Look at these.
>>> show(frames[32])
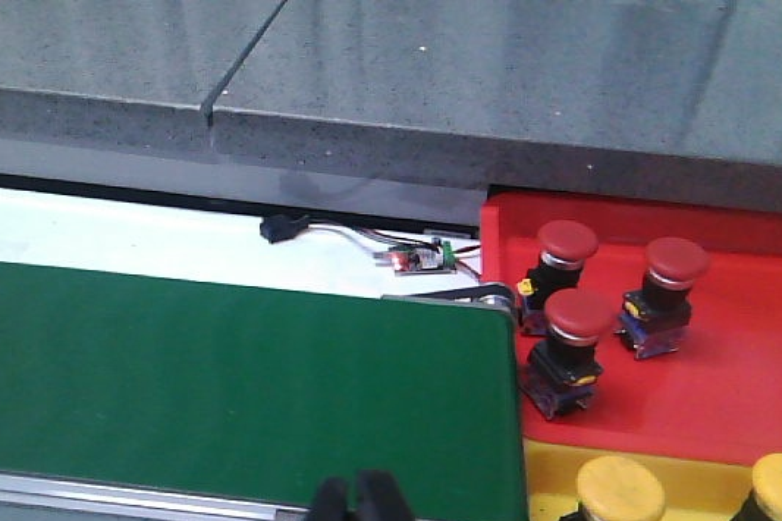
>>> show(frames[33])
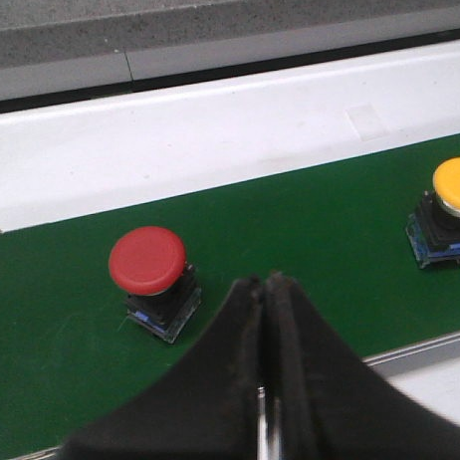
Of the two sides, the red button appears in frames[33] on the left.
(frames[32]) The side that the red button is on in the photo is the right.
